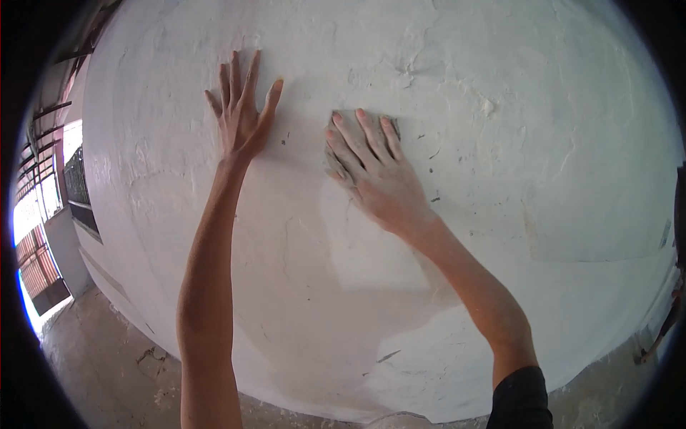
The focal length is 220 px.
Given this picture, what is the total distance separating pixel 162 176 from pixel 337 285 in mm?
472

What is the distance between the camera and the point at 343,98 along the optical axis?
265 millimetres

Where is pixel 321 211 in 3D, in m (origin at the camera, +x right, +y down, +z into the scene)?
(-0.052, -0.009, 0.342)

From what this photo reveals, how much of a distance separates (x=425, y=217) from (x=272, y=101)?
0.26 m

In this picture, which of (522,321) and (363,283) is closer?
(522,321)

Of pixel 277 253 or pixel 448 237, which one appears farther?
pixel 277 253

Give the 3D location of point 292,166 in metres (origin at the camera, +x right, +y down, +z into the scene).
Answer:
(-0.092, -0.077, 0.316)

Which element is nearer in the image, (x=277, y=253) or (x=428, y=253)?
(x=428, y=253)

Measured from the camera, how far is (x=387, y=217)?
0.28 meters

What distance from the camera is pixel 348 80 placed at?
253 millimetres

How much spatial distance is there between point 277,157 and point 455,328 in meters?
0.52

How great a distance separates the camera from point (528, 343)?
0.21 metres

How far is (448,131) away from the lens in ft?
0.87

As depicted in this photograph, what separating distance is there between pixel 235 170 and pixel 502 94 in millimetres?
386

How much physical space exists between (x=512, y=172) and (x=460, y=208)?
105 millimetres

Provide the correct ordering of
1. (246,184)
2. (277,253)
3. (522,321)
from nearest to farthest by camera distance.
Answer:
(522,321), (246,184), (277,253)

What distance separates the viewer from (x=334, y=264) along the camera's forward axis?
385 mm

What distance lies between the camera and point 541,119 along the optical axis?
0.721 feet

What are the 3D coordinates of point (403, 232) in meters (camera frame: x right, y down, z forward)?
(0.062, 0.019, 0.275)

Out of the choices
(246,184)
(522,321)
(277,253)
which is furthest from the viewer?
(277,253)

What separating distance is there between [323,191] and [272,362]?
2.129 feet

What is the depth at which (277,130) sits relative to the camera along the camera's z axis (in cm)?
29.4

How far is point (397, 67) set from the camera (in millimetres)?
235
